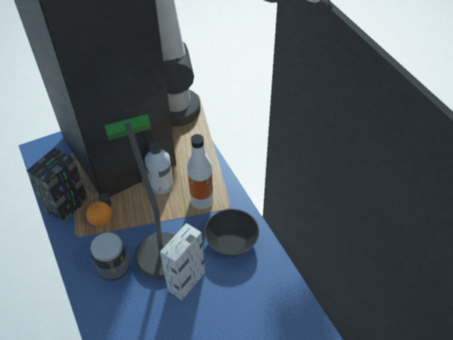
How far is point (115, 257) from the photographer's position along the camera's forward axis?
117.6 cm

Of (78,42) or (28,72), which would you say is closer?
(78,42)

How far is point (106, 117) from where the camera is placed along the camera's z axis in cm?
120.5

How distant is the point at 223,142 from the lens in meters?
2.803

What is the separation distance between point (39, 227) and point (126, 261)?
1402mm

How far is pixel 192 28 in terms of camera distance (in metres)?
3.455

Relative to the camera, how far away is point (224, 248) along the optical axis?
1287 millimetres

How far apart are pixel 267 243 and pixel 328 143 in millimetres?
460

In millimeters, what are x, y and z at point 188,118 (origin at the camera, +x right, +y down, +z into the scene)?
(-110, -149, 1544)

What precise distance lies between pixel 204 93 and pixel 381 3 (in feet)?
4.837

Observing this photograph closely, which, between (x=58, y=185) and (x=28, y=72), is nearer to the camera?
(x=58, y=185)

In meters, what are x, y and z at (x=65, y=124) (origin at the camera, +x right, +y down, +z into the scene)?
(-0.411, -0.116, 1.358)

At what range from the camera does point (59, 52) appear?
1027 mm

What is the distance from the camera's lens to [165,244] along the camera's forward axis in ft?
4.201

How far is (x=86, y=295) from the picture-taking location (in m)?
1.216

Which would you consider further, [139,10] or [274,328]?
[274,328]

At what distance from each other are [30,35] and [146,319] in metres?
0.692

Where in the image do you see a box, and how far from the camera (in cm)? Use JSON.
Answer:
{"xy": [183, 261], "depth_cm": 110.8}
